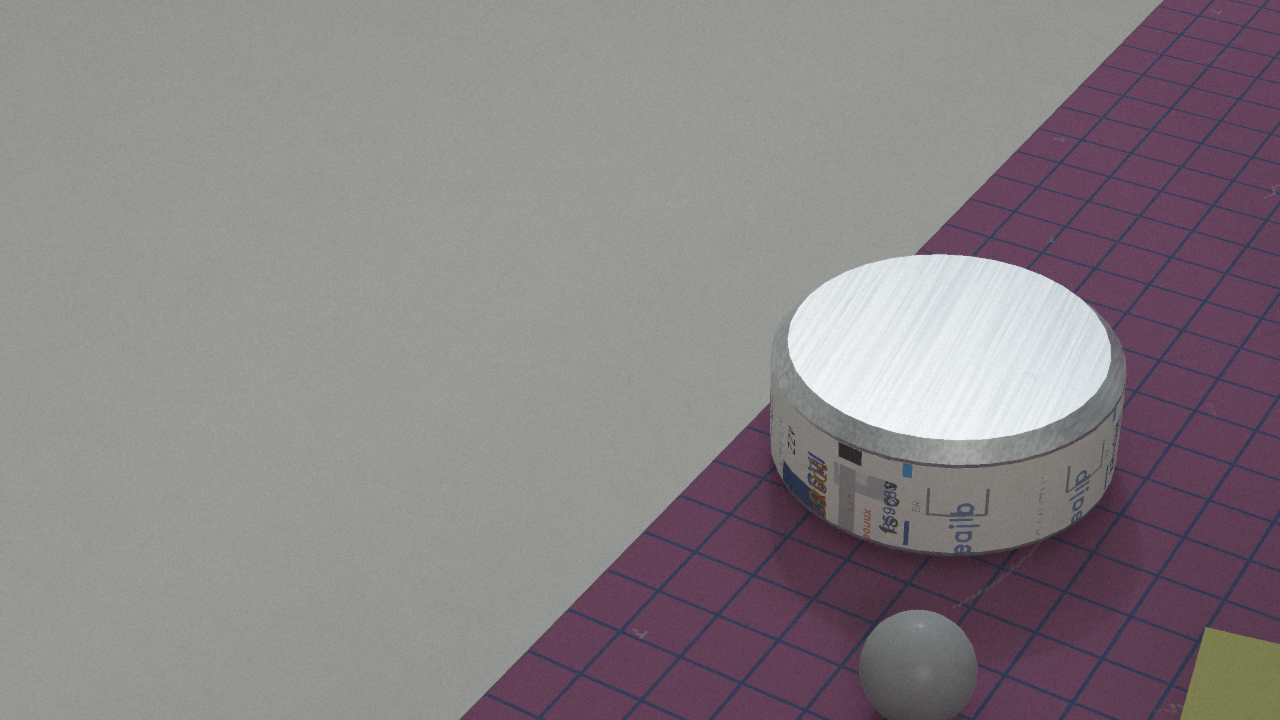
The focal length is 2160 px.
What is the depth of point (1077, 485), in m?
0.504
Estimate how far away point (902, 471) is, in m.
0.492
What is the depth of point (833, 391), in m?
0.505
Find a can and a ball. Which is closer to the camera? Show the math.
Can: at (946, 405), depth ≈ 49.9 cm
Ball: at (918, 667), depth ≈ 44.9 cm
Compare the depths: 44.9 < 49.9
Closer to the camera: ball
